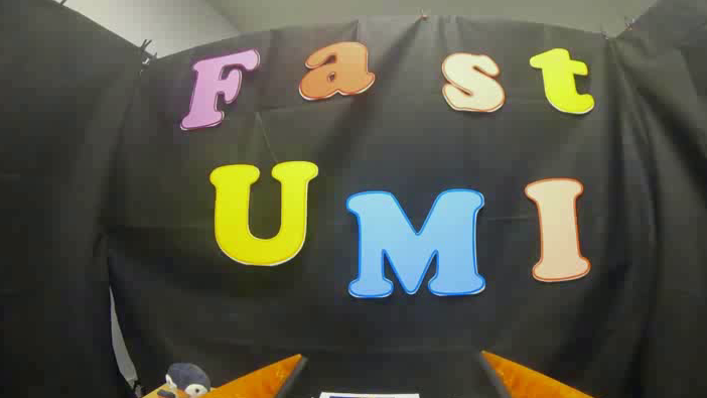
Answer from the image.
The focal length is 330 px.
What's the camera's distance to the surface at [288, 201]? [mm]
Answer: 926mm
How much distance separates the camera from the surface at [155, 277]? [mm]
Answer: 987mm
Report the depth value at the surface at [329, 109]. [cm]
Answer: 95.7cm
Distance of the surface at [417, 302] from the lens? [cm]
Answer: 80.5cm
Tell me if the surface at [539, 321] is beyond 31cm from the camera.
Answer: yes
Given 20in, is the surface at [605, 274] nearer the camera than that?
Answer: no
